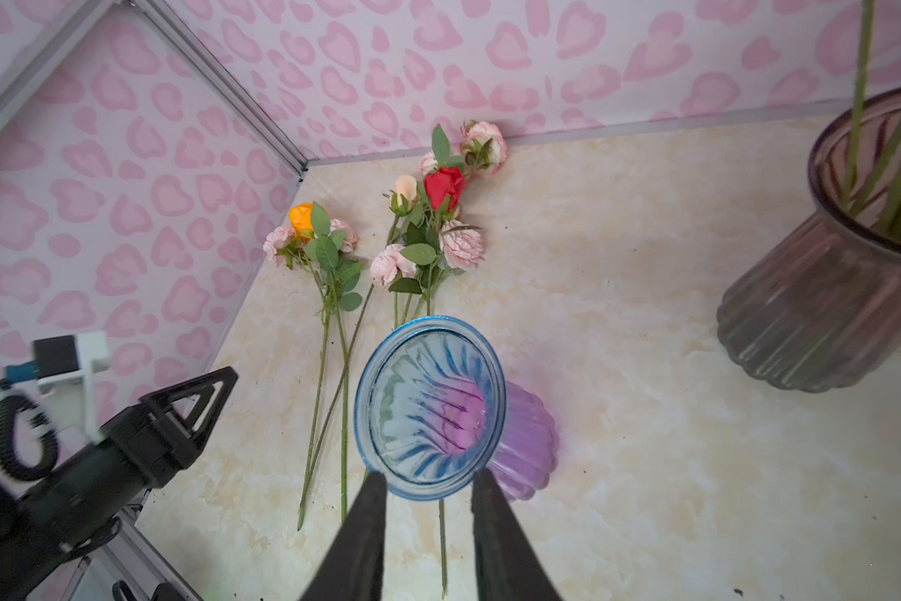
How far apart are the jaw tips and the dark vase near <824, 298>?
Estimated at 0.280m.
